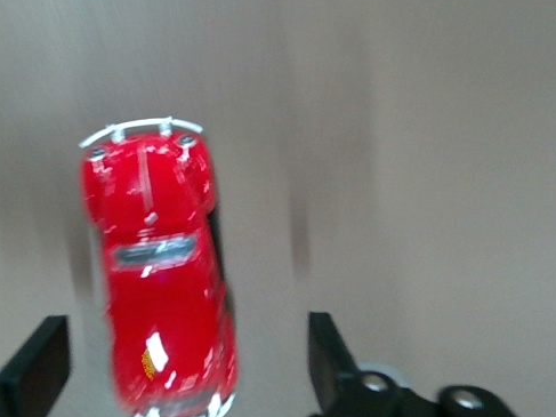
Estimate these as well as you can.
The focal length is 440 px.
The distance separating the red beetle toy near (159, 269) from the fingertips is 3.0 cm.
